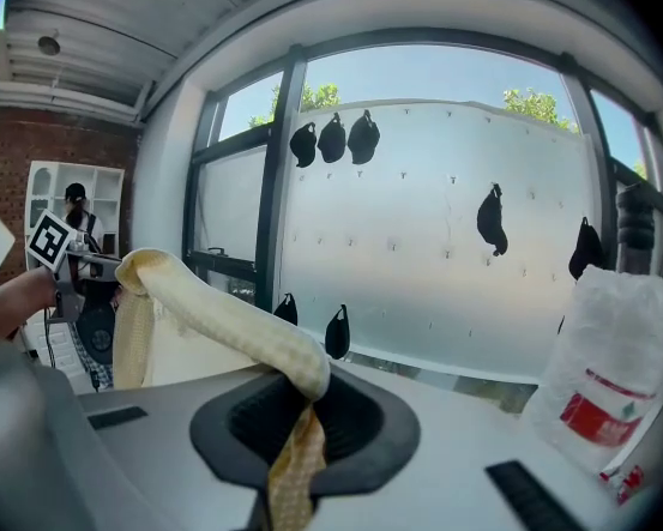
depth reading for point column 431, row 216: 27.2 in
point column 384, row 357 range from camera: 31.4 in
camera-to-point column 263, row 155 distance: 36.1 in
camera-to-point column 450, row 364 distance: 27.2 in
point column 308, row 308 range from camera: 36.8 in
